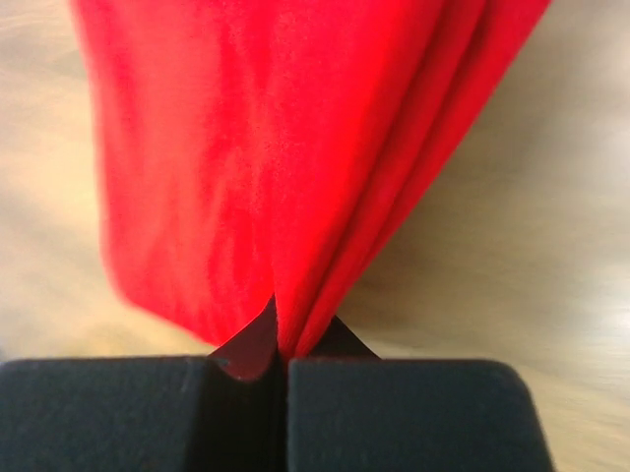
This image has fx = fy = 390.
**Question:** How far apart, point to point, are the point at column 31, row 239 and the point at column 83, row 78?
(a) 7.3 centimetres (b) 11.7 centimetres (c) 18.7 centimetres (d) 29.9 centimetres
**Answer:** (c) 18.7 centimetres

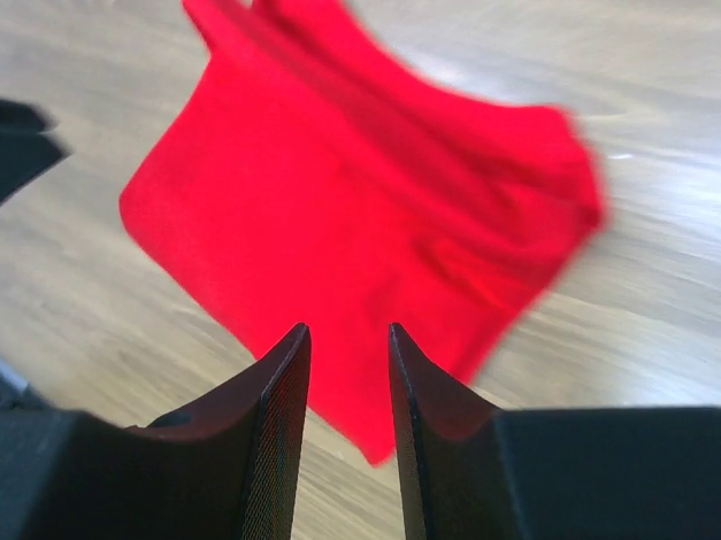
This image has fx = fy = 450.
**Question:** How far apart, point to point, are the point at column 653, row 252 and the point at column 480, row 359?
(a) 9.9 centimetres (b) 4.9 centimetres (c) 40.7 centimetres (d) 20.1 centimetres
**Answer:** (a) 9.9 centimetres

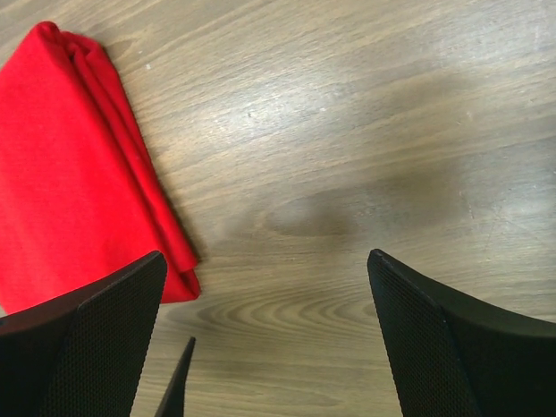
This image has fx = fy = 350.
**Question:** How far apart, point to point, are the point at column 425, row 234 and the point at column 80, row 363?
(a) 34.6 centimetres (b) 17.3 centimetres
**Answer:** (b) 17.3 centimetres

